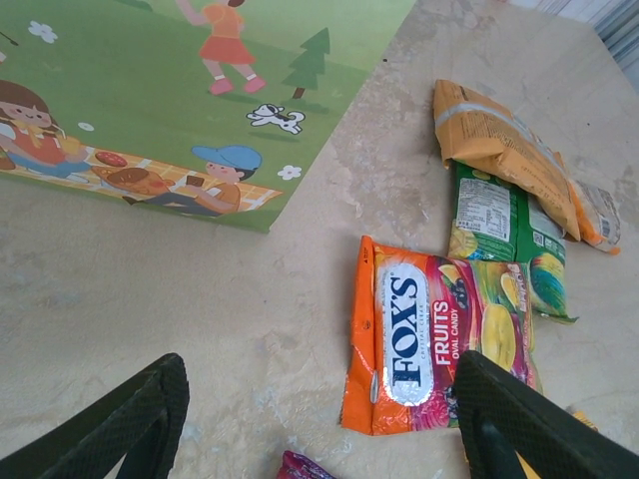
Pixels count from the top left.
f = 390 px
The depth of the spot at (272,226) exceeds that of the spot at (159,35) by 16.5 cm.
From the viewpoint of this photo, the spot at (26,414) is 20.1 cm away.
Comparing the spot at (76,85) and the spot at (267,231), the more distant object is the spot at (267,231).
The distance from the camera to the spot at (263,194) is 23.8 cm.
